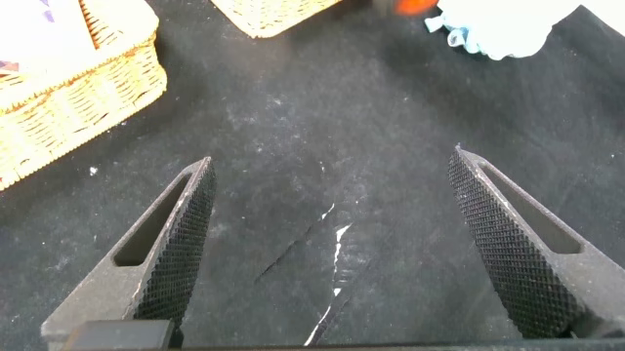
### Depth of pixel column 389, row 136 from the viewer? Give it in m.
It's about 0.309 m away.

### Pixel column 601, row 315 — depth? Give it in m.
Approximately 0.063 m.

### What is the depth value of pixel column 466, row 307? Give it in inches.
It's 9.9 in away.

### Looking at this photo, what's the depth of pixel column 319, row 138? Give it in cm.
Its depth is about 28.9 cm.

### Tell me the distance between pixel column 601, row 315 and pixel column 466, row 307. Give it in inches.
Best guess: 8.5 in.

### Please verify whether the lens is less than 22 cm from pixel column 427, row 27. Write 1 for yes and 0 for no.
0

